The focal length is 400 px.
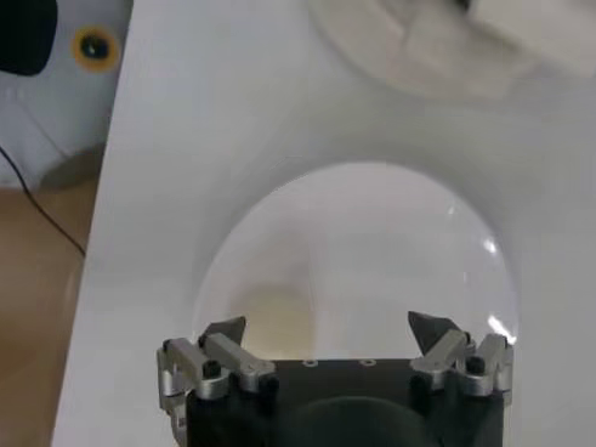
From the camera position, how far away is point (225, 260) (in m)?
0.332

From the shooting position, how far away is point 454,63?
252 mm

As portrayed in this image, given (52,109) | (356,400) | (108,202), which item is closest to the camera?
(356,400)

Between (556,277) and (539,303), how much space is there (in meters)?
0.035

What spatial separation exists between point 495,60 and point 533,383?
342 millimetres

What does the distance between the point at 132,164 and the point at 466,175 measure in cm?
31.0

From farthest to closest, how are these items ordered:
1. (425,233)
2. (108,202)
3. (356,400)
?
(425,233), (108,202), (356,400)

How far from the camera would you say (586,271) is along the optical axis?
0.429 m

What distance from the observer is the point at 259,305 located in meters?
0.344

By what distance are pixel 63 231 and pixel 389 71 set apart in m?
0.927

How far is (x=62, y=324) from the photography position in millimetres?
989

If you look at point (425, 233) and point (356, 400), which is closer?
point (356, 400)

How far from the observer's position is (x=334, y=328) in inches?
14.24

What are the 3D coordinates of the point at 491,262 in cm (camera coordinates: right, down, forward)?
(18.5, 3.8, 37.7)

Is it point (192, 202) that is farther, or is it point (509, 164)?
point (509, 164)

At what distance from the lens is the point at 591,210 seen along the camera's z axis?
0.431m

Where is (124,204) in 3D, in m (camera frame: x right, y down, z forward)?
(-0.139, -0.015, 0.328)

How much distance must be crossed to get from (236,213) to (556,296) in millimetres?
351

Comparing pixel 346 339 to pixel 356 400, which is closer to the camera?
pixel 356 400

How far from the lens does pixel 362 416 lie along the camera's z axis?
0.419 ft

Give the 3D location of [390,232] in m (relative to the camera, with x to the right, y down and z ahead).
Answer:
(0.086, 0.009, 0.373)

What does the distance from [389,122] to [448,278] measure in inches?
6.33

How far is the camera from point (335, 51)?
0.369 meters
